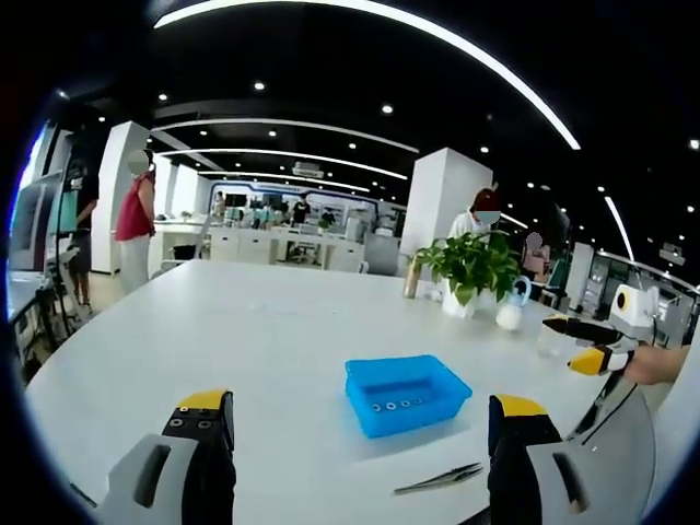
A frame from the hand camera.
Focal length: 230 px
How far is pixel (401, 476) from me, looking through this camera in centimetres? 20 centimetres
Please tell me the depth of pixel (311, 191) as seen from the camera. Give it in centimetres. 479 centimetres
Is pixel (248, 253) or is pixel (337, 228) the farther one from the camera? Pixel (337, 228)
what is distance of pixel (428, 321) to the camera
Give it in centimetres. 72 centimetres
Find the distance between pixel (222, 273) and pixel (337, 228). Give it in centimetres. 431 centimetres
